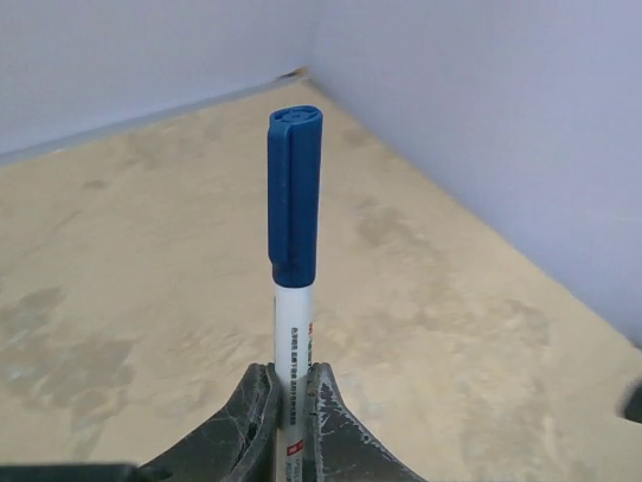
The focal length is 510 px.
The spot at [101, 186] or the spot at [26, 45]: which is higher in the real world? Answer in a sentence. It's the spot at [26, 45].
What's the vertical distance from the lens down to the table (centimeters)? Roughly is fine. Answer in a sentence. The camera is at 42 centimetres.
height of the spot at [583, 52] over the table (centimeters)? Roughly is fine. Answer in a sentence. Its height is 23 centimetres.
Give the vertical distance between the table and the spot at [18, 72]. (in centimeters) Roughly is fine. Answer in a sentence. Its height is 8 centimetres.
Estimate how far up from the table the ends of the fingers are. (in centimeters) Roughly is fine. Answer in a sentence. I'd estimate 29 centimetres.
